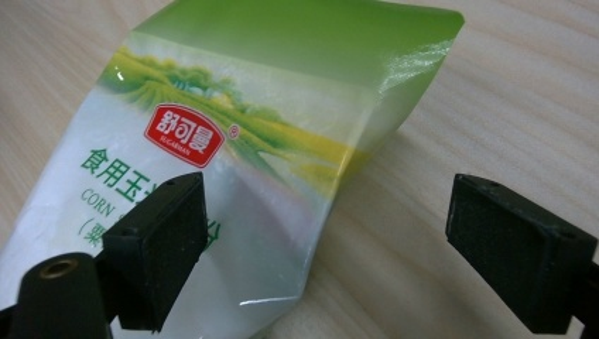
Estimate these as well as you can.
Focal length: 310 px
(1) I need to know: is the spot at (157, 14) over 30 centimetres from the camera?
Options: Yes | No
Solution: No
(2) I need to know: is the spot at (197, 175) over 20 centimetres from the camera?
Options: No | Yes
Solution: No
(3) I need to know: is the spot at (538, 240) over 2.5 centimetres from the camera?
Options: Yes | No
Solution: Yes
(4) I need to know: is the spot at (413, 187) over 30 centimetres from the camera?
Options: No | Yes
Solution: No
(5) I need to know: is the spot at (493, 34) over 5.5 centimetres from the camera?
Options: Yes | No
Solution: Yes
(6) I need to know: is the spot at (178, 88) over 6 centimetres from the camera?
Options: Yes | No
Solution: Yes
